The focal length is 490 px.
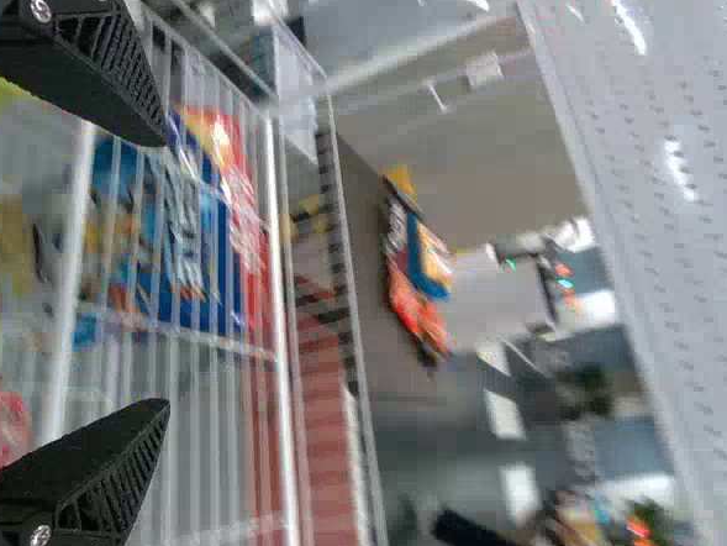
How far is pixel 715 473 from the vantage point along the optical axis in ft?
1.110

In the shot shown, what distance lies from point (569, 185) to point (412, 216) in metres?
0.734

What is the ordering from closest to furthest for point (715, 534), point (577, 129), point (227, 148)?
point (715, 534) < point (577, 129) < point (227, 148)

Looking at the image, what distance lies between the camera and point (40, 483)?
0.107 m

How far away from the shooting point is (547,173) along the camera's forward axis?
183.8 cm

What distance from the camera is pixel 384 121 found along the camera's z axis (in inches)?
69.85

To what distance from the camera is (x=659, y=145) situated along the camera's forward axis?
42.2 cm

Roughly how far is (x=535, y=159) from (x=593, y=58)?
4.481 ft

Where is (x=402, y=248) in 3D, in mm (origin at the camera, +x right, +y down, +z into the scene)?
(125, -76, 1541)

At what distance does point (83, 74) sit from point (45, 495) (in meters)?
0.095

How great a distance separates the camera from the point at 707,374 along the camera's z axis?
1.171 ft

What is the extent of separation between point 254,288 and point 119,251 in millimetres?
148

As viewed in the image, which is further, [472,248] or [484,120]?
[472,248]

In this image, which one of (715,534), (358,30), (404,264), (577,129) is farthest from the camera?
(358,30)

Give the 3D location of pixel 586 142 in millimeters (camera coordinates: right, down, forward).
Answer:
(209, -122, 451)

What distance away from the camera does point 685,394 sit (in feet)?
1.178

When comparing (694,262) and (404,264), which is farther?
(404,264)

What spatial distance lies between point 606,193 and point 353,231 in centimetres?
93.0

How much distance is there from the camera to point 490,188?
6.245 ft

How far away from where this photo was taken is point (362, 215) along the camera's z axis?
1.418 metres

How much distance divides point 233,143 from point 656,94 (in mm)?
449

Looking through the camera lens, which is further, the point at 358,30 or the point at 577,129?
the point at 358,30

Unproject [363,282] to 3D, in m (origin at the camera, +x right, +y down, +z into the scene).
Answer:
(0.000, 0.024, 1.288)
